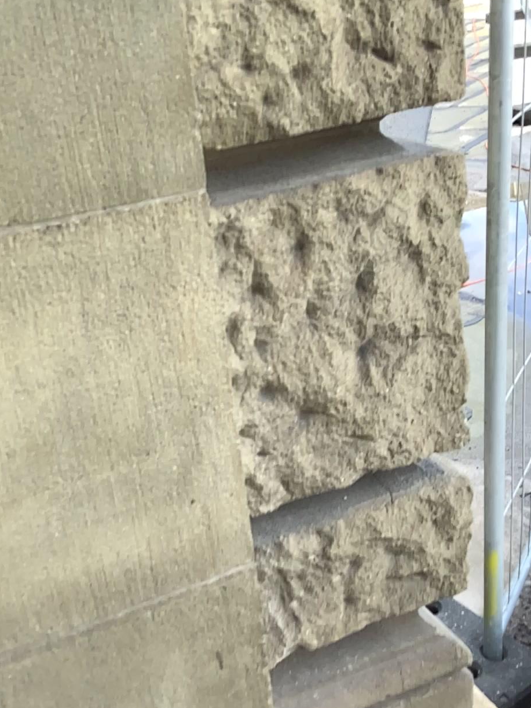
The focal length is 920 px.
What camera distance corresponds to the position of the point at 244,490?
119 centimetres

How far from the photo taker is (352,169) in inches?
46.5

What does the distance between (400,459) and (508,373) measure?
0.67m

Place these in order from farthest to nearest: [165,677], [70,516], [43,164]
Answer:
[165,677]
[70,516]
[43,164]

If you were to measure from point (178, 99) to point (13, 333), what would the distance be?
30 cm

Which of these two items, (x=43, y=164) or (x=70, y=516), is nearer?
(x=43, y=164)

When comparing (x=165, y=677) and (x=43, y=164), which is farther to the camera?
(x=165, y=677)

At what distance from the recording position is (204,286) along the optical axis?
1.06 metres

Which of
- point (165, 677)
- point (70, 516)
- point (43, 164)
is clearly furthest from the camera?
point (165, 677)

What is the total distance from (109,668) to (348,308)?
0.56 metres

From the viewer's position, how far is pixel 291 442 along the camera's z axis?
1.26m

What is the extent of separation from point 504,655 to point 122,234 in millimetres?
1579

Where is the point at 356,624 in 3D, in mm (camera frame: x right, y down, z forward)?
(143, 424, 1440)

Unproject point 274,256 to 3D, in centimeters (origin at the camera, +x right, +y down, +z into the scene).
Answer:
(1, -12, 116)

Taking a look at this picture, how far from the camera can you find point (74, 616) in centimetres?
113

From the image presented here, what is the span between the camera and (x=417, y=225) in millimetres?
1232

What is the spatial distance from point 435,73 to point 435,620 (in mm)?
949

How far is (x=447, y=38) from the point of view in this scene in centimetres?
116

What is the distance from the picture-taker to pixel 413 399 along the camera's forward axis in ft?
4.36

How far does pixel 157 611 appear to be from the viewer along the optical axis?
1.18 metres

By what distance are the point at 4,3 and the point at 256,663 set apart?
2.96 feet

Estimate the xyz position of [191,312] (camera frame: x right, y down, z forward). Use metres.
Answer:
(-0.09, -0.05, 1.06)
